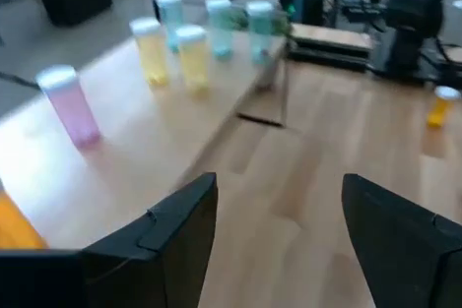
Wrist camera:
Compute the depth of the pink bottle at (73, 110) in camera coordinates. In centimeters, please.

About 24.3 centimeters from the camera.

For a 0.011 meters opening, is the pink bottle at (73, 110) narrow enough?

no

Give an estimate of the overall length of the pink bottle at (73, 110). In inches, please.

Probably 2.6 inches.

